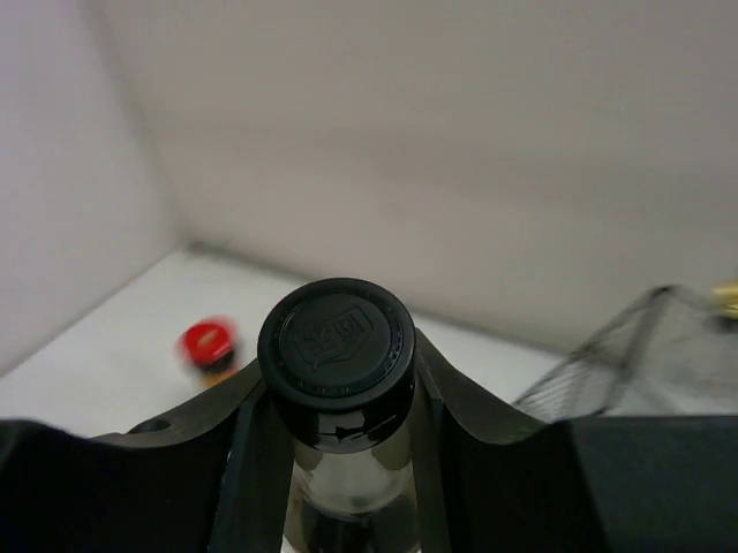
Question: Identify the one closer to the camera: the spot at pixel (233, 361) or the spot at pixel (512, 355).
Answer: the spot at pixel (233, 361)

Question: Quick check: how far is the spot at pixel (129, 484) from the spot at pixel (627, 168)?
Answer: 570 mm

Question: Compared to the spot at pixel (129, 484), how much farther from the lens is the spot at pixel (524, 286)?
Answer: 603 mm

